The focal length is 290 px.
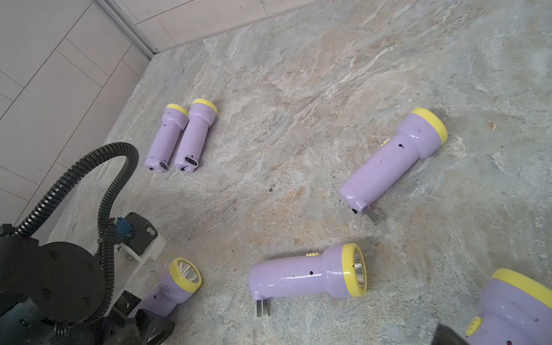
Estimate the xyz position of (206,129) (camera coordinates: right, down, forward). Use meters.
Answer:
(-0.124, -0.070, 0.522)

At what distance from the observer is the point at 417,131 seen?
0.300 meters

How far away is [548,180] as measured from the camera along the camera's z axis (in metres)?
0.262

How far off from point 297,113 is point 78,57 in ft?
2.019

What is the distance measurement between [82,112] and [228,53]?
1.326 ft

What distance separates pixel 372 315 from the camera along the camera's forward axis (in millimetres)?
279

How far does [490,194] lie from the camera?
278mm

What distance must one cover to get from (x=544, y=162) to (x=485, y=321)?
0.160m

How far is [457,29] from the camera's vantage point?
390mm

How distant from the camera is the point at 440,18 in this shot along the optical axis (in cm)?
41.4

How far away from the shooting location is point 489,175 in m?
0.286

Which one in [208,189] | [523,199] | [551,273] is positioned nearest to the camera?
[551,273]

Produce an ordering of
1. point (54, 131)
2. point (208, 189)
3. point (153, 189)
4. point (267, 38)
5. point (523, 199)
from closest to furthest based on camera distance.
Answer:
1. point (523, 199)
2. point (208, 189)
3. point (153, 189)
4. point (267, 38)
5. point (54, 131)

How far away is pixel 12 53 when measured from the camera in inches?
24.85

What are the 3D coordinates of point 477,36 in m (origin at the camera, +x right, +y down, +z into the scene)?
(0.258, -0.163, 0.370)

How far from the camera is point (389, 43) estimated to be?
17.23 inches

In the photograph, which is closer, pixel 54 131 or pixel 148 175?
pixel 148 175

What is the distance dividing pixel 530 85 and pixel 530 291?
0.724 ft

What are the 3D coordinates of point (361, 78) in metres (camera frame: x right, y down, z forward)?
(0.125, -0.129, 0.431)

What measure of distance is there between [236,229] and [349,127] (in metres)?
0.202

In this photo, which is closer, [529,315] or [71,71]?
[529,315]

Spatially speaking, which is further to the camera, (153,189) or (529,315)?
(153,189)

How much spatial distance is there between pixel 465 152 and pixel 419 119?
6.2 centimetres
